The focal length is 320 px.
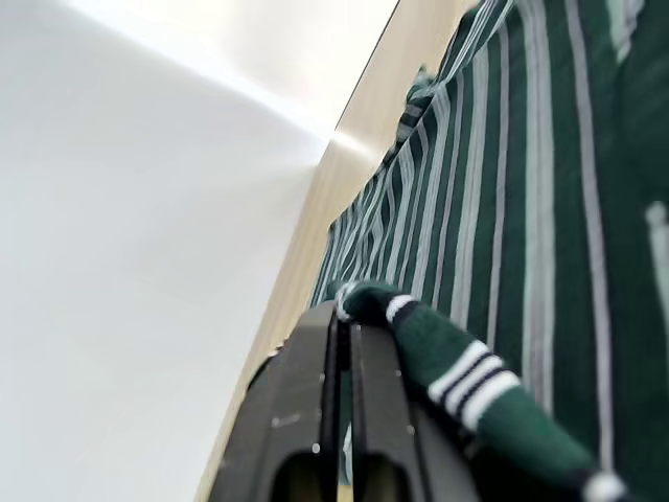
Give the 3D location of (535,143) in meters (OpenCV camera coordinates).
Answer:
(0.090, -0.057, 0.145)

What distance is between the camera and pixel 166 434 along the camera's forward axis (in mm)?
564

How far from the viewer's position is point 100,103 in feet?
2.282

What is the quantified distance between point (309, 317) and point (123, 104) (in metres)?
0.887

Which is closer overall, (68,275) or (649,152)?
(649,152)

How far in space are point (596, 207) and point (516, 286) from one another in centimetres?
4.6

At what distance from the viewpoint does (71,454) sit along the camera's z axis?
502 mm

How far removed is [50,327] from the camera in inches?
21.25

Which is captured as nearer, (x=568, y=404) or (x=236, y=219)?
(x=568, y=404)

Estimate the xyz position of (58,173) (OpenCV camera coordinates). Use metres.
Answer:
(-0.559, -0.188, 0.625)

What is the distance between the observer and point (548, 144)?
0.139 meters

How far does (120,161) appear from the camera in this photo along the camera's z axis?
2.218 feet

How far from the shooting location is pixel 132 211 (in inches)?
25.66

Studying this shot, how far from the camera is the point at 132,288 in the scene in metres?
0.608

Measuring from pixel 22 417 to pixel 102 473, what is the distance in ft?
0.501

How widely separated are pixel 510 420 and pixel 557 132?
5.52 inches

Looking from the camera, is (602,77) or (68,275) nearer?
(602,77)
